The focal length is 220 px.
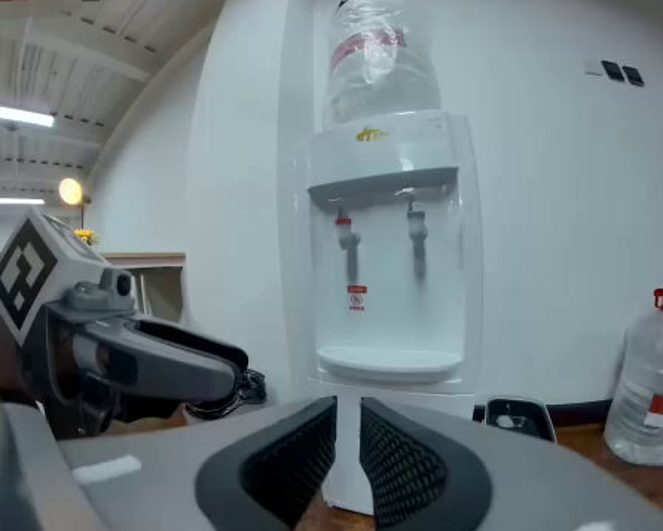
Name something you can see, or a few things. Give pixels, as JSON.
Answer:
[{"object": "water dispenser", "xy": [385, 258]}]

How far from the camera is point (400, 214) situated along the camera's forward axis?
0.345 meters

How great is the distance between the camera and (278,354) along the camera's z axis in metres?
0.635

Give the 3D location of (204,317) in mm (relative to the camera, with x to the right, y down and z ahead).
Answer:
(-490, 189, 794)

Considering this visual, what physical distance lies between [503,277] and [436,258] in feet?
1.201

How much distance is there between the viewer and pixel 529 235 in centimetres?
47.4

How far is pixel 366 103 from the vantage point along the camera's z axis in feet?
1.264

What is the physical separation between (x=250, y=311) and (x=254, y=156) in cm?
49.3

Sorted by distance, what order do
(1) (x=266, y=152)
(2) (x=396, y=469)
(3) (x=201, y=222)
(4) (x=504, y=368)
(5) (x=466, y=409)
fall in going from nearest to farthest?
(2) (x=396, y=469), (5) (x=466, y=409), (4) (x=504, y=368), (1) (x=266, y=152), (3) (x=201, y=222)

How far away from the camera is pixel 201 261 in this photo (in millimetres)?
796

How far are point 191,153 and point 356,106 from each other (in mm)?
813

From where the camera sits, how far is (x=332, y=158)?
355 mm

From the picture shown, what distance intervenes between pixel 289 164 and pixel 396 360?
60.1 cm

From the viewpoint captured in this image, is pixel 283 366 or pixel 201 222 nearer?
pixel 283 366

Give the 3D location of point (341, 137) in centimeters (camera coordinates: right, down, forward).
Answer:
(1.3, -21.1, 34.8)

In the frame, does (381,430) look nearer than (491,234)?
Yes

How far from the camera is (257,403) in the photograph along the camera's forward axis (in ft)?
1.733

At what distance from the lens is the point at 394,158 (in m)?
0.313
